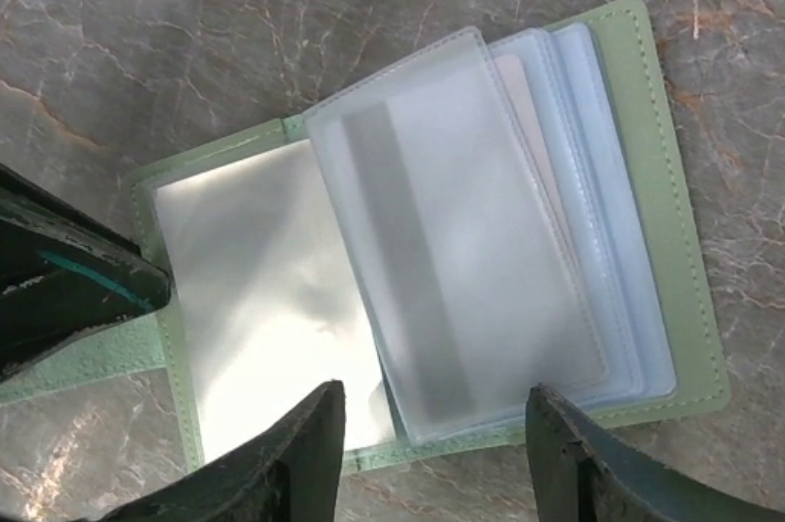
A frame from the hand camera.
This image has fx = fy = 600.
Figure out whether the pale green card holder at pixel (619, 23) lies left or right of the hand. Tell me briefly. Right!
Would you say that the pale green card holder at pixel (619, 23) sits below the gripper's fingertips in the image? No.
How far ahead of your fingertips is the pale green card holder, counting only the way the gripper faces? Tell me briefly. 2.9 inches in the pointing direction.
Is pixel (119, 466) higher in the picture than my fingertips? No.
